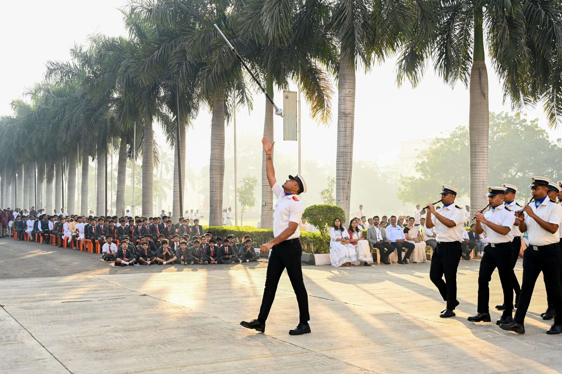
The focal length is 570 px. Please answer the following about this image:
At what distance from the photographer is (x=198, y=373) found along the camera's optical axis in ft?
18.4

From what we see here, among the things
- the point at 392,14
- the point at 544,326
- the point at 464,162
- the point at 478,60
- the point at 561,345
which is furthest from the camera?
the point at 464,162

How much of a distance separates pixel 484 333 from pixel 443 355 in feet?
4.82

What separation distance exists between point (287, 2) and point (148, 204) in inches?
750

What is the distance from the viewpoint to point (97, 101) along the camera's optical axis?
37625mm

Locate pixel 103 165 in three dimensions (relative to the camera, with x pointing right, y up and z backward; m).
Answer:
(-14.13, 1.74, -45.72)

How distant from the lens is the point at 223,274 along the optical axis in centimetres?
1498

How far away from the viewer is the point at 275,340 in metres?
7.08

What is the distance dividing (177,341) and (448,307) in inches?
164

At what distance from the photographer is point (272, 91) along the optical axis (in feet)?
79.9

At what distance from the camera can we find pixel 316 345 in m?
6.76

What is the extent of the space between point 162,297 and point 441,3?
50.5 feet

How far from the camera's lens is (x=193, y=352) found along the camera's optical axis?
6.42 metres

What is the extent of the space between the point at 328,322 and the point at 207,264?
417 inches

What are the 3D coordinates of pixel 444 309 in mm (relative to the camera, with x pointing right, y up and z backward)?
(2573, -1928, -9039)

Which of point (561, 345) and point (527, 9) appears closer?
point (561, 345)

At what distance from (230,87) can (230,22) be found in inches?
129

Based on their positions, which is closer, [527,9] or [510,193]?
[510,193]

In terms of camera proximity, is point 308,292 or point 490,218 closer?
point 490,218

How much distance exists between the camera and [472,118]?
69.3ft

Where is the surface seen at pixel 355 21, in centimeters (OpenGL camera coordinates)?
(237, 524, -1817)

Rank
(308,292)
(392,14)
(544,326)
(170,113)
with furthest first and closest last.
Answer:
(170,113), (392,14), (308,292), (544,326)

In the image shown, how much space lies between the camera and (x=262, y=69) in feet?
78.8
